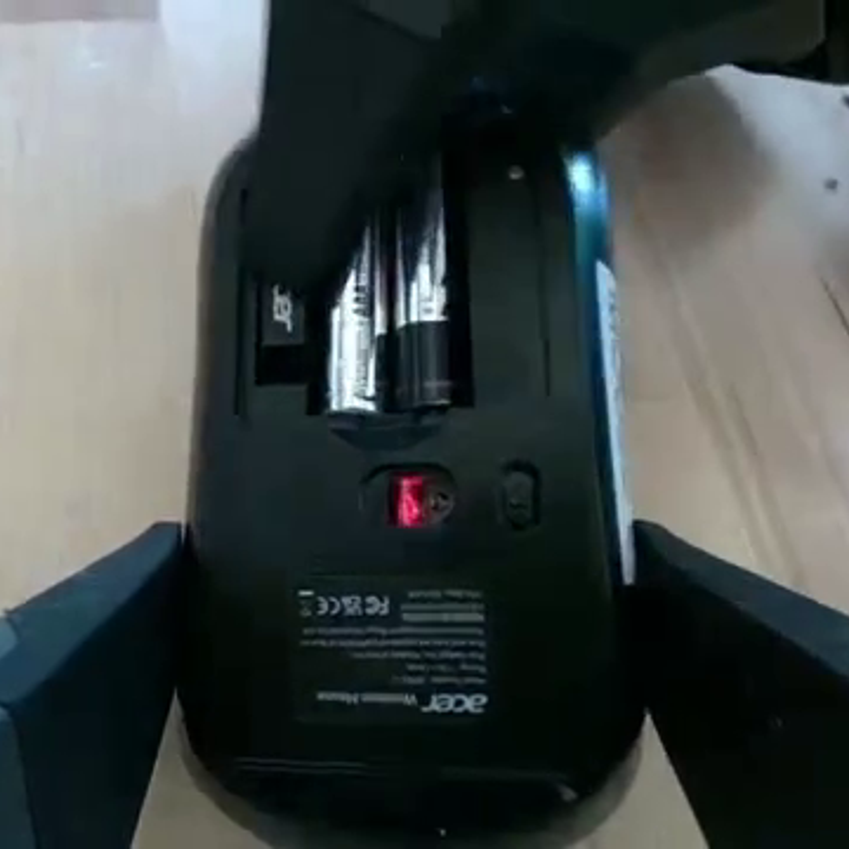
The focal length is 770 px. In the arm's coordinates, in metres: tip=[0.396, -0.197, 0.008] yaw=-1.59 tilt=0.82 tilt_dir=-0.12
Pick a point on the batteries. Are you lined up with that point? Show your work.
Batteries: pixel (395, 319)
Spot straight below the gripper: (405, 565)
Gap right in the image: about -0.004 m
Gap up in the image: about 0.028 m
Image right, in the arm's axes = (cos(yaw), sin(yaw)) = (cos(-1.59), sin(-1.59)) = (-0.019, -1.000)
Image up, in the arm's axes = (-sin(yaw), cos(yaw)) = (1.000, -0.019)
Move = gap right * image right + gap up * image up = -0.004 * (-0.019, -1.000) + 0.028 * (1.000, -0.019) = (0.028, 0.003) m
Target = tip + move = (0.396, -0.197) + (0.028, 0.003) = (0.424, -0.194) m
Length of the move = sqrt(0.028^2 + 0.003^2) = 0.028 m
Lined up (within 0.02 m)? 0.028 >= 0.02, so no
